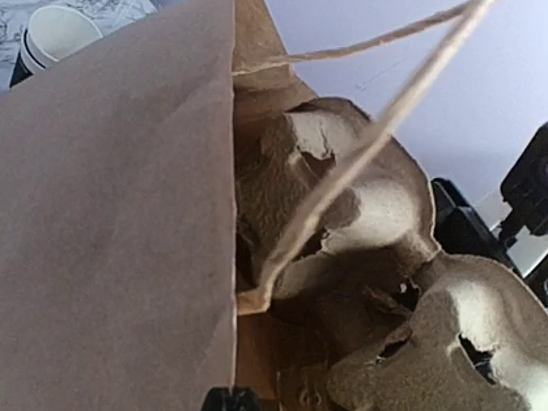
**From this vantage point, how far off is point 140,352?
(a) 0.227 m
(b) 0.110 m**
(b) 0.110 m

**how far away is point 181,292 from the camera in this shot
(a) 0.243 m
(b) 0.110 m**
(b) 0.110 m

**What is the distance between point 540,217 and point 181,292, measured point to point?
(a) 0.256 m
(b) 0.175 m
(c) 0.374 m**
(b) 0.175 m

